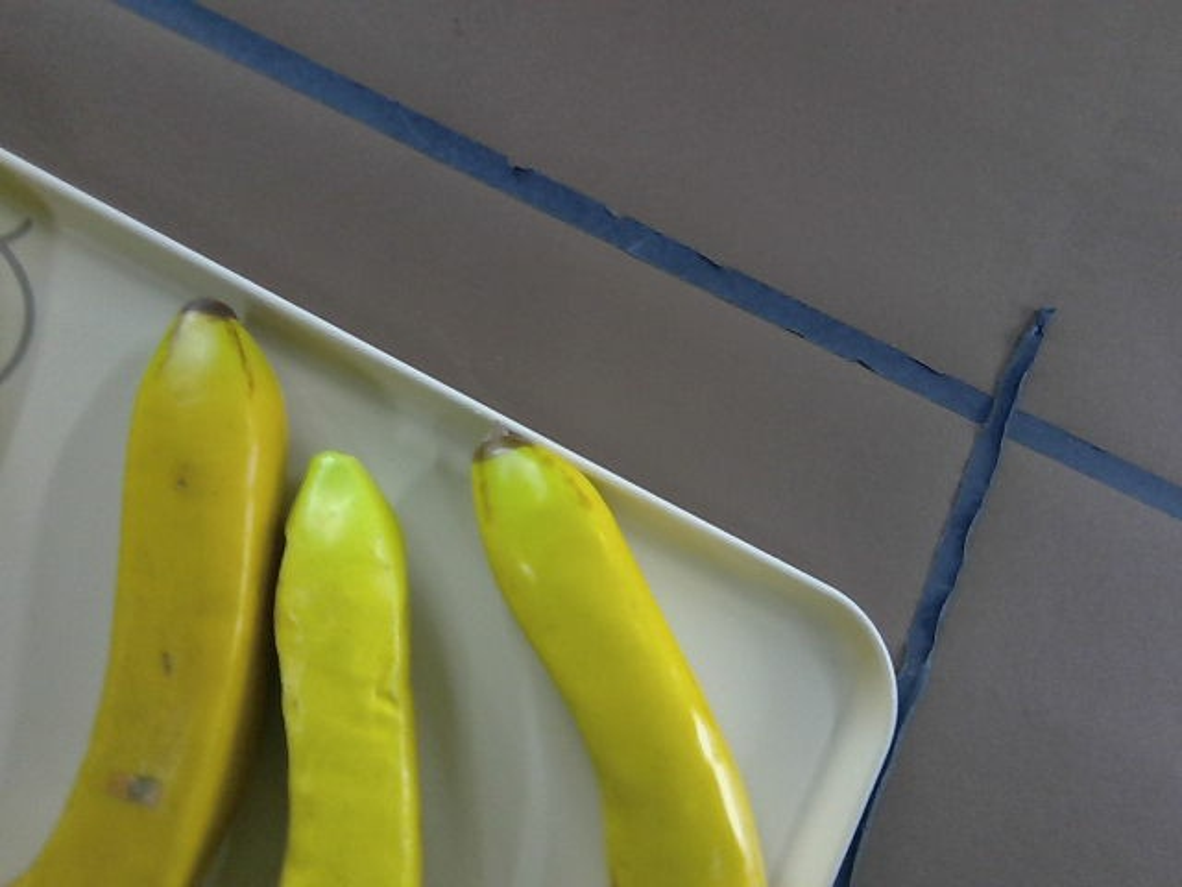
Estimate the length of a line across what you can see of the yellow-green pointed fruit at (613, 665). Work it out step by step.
True span ≈ 3.0 cm
Edges: (558, 687), (675, 642)
Span in pixels = √((675 − 558)² + (687 − 642)²) = 125 px
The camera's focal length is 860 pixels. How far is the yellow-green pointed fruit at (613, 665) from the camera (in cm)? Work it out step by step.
Depth = focal length × true span / span in pixels = 860 × 3.0 / 125 = 20.6 cm
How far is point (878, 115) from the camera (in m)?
0.264
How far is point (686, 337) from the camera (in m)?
0.250
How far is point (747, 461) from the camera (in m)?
0.251
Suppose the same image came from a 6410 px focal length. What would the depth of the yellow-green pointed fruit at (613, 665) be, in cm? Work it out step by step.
Depth = focal length × true span / span in pixels = 6410 × 3.0 / 125 = 153.8 cm
